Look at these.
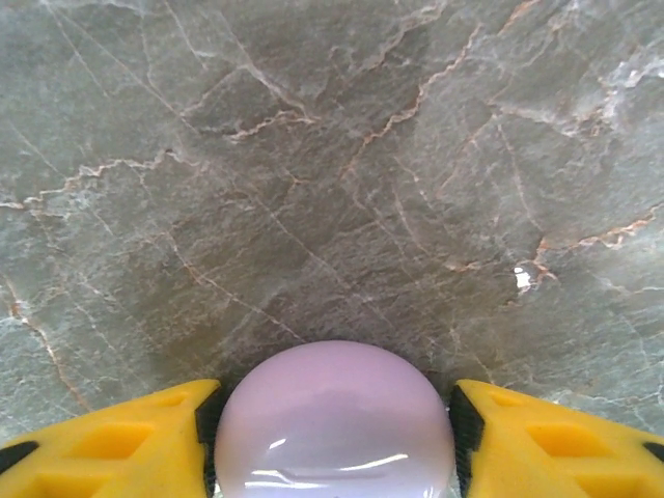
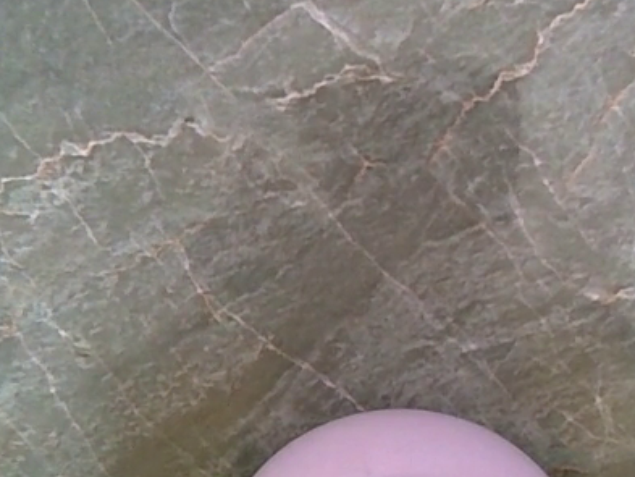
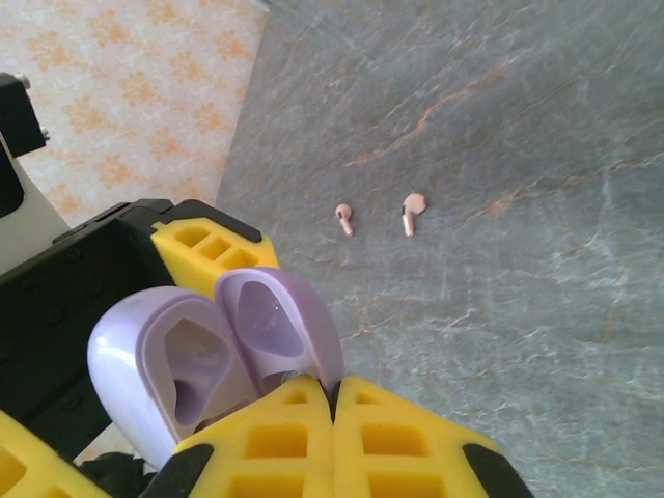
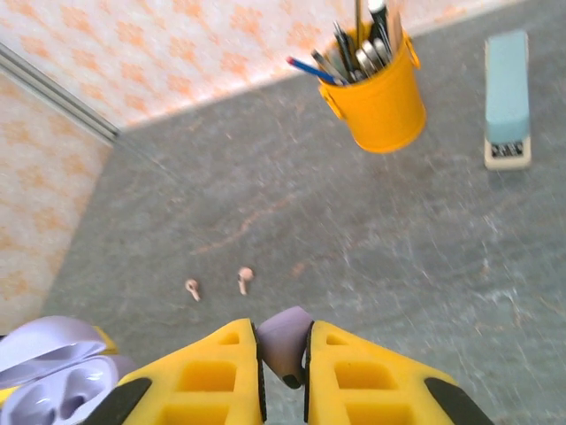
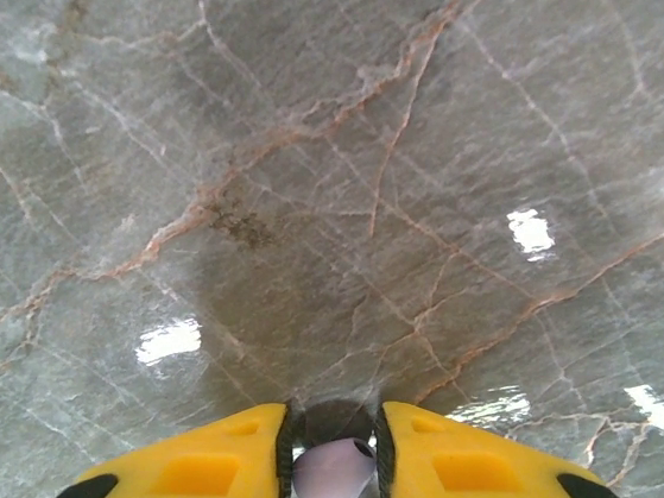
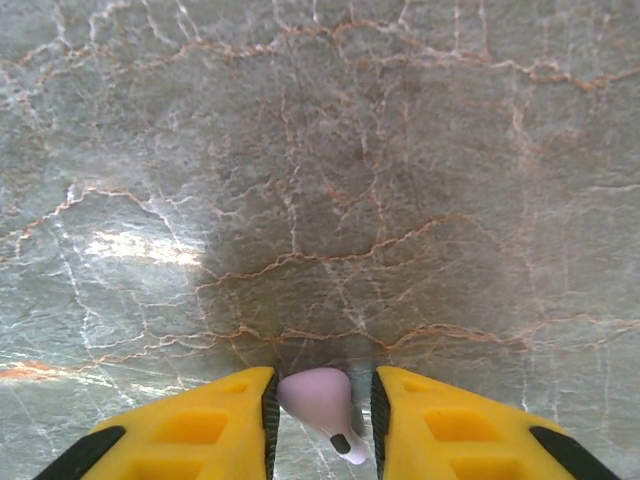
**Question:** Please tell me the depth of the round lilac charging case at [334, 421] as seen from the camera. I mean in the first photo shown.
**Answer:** 7.4 cm

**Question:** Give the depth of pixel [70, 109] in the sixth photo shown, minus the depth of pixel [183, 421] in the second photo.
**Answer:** -2.3 cm

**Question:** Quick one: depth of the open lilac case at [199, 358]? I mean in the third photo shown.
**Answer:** 9.0 cm

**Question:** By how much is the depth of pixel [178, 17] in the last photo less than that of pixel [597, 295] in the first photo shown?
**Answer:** 2.2 cm

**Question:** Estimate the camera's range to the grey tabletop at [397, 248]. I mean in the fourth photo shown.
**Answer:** 36.2 cm

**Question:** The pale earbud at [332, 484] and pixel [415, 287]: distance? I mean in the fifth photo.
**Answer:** 4.2 cm

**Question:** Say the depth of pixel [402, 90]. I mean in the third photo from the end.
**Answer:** 35.7 cm

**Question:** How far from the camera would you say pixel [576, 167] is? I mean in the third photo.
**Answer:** 23.1 cm

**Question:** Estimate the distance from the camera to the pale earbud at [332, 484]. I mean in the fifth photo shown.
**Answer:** 8.9 cm

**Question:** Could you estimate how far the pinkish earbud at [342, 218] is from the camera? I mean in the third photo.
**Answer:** 37.9 cm

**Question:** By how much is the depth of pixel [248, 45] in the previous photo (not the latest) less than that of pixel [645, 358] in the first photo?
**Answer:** 2.7 cm

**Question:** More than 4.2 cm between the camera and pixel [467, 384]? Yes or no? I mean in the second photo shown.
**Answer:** yes

